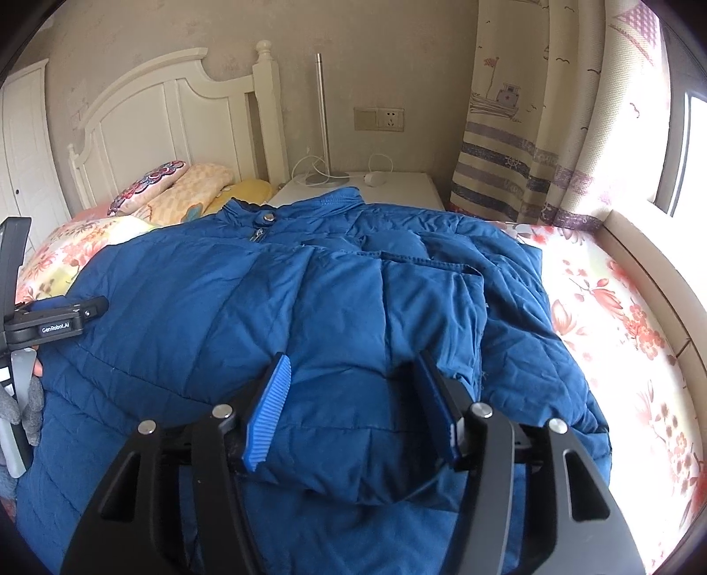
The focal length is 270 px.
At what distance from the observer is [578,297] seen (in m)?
0.208

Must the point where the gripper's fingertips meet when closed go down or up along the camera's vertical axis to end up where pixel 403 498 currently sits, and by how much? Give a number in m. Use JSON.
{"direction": "down", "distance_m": 0.045}

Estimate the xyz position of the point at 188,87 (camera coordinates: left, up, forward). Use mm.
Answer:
(645, 799, 699)

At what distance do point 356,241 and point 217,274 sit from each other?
110mm

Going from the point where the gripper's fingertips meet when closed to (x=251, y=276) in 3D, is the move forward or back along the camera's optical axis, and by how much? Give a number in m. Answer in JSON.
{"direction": "forward", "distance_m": 0.042}

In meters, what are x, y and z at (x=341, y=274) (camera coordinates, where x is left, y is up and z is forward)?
(0.006, 0.010, 0.161)

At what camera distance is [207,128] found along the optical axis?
2.703 ft

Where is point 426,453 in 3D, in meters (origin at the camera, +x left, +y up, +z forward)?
(-0.029, -0.064, 0.092)

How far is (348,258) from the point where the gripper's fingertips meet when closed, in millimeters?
71

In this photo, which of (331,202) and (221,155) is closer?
(331,202)

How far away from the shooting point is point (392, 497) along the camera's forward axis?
0.273 ft

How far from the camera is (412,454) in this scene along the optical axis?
0.303 ft

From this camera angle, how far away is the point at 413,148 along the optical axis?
86.4 cm

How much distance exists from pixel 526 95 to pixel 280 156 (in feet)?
2.692

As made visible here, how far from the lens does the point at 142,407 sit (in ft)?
0.351

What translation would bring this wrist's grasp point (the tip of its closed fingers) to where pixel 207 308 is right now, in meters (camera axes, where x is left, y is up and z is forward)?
(0.089, 0.026, 0.021)

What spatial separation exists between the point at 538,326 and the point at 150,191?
3.360ft

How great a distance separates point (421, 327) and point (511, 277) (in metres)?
0.090

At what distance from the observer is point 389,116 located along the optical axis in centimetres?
80.0

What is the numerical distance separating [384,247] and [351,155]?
834 mm

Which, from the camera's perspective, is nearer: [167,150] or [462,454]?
[462,454]

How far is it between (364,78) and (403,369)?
959 millimetres

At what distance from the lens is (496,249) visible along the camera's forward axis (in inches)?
8.19

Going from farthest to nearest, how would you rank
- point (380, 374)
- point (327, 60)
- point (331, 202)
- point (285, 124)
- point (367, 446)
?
point (285, 124), point (327, 60), point (331, 202), point (380, 374), point (367, 446)

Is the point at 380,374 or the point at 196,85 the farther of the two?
the point at 196,85

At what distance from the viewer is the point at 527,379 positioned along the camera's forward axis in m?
0.118

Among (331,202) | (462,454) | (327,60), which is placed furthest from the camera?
(327,60)
